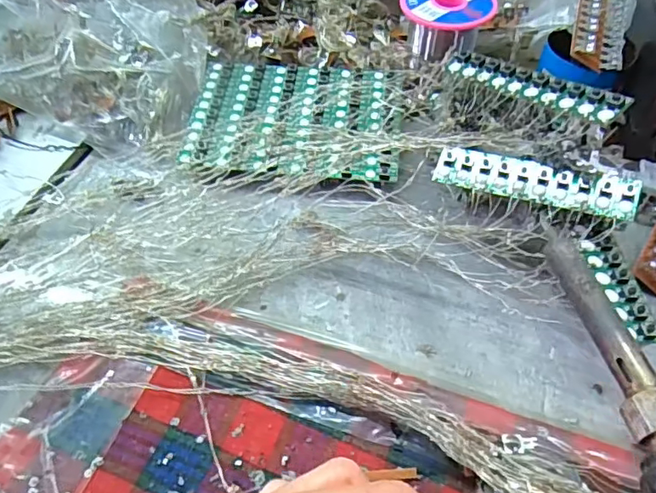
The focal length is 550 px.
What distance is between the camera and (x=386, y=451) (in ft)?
0.76

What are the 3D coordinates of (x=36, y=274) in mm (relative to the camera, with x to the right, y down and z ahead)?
(-153, 15, 286)

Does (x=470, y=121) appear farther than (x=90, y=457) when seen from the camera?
Yes

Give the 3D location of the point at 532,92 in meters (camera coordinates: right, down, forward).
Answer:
(0.099, -0.075, 0.265)

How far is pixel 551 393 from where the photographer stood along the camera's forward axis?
250 millimetres

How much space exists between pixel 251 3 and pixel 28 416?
1.135ft

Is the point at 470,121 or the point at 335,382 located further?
the point at 470,121

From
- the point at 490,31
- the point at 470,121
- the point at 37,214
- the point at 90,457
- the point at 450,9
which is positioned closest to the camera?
the point at 90,457

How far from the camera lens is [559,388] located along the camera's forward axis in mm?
251

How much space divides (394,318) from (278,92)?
0.17 m

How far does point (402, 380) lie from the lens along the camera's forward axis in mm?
246

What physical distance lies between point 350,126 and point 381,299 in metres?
0.12

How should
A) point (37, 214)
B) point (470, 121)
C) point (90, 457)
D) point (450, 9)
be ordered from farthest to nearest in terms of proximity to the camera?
point (450, 9), point (37, 214), point (470, 121), point (90, 457)

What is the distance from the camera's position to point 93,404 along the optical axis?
242 millimetres

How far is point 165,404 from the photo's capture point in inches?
9.58

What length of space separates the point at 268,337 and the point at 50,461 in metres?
0.10

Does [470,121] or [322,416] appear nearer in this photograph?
[322,416]

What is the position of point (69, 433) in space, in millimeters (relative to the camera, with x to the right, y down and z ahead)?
(-111, 81, 235)

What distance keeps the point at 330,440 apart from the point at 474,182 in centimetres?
14.4

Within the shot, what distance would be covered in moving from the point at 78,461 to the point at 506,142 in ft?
0.80

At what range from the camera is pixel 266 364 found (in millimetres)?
248

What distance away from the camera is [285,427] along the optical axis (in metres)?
0.24

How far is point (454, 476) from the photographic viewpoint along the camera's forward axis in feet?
0.73
